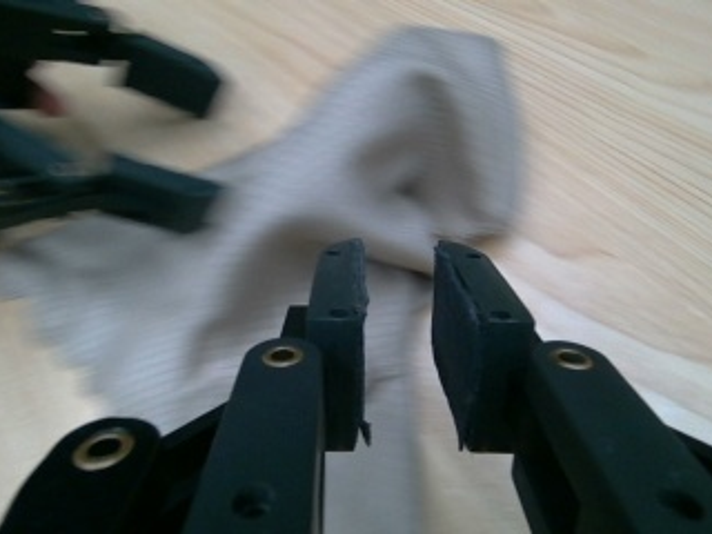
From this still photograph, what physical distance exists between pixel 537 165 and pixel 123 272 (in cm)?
16.1

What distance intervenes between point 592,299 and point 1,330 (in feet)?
0.67

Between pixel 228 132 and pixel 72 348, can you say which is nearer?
pixel 72 348

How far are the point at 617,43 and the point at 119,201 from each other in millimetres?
217

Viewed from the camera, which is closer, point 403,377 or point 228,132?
point 403,377

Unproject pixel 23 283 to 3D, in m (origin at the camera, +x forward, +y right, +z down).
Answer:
(0.179, -0.124, 0.006)

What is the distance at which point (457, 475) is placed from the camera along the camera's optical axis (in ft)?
0.43

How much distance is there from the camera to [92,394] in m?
0.15

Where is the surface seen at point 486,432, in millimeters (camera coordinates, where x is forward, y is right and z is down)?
(76, 21, 26)

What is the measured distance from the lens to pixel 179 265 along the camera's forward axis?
0.18m

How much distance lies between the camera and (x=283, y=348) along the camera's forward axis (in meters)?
0.07

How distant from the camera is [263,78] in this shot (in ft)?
0.74

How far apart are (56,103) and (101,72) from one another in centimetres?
3.0

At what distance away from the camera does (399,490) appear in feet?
0.43

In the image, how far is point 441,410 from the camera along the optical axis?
14.1cm

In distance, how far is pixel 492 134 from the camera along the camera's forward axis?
0.613ft

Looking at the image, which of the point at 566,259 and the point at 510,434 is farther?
the point at 566,259

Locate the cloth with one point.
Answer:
(388,143)
